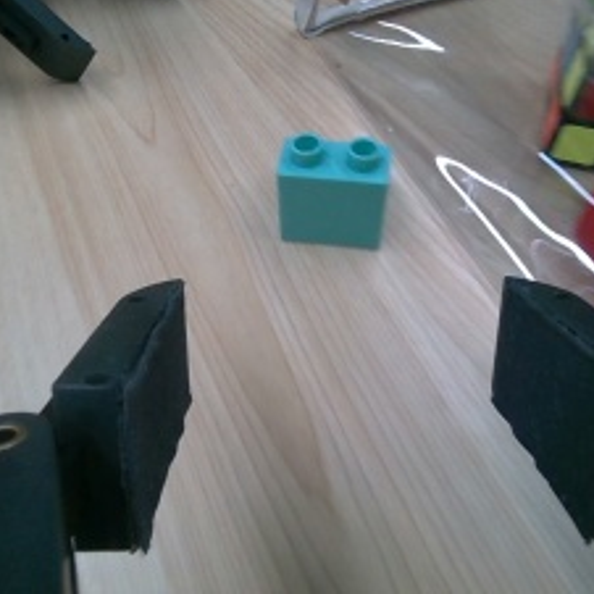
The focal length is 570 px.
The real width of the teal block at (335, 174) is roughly 3.0cm.
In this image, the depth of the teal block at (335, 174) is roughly 15.9cm.
